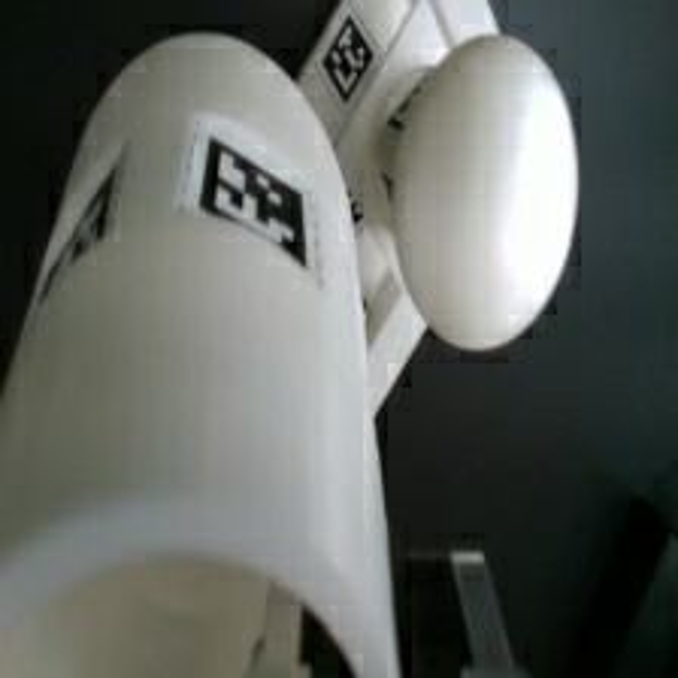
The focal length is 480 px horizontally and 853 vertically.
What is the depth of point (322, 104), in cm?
25.2
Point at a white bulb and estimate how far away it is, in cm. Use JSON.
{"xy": [485, 167], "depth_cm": 14.0}
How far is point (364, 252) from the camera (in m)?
0.28
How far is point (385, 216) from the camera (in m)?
0.22
